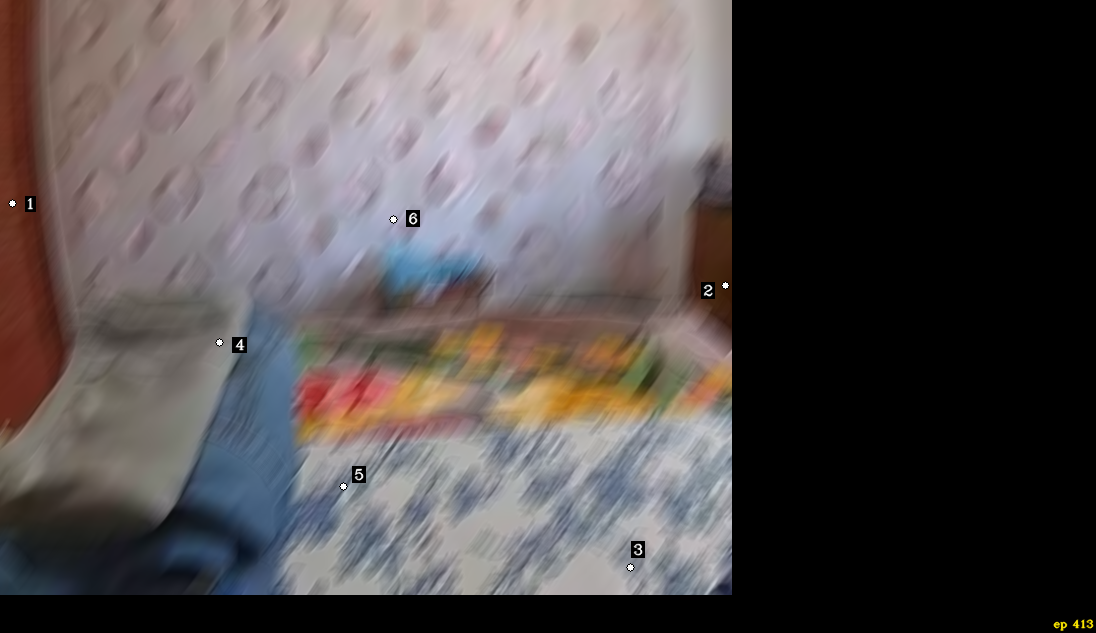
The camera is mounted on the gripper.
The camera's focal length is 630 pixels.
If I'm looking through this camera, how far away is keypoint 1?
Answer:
Keypoint 1 lies at roughly 105.9 cm from the camera.
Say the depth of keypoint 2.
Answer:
From the viewpoint of this photo, keypoint 2 is 193.1 cm away.
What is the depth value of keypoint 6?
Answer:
Keypoint 6 is at a depth of 212.5 cm.
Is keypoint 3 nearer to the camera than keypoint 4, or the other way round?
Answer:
Of keypoint 3 and keypoint 4, the one nearer the lens is keypoint 3.
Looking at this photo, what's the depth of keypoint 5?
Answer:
The scene depth at keypoint 5 is 43.6 cm.
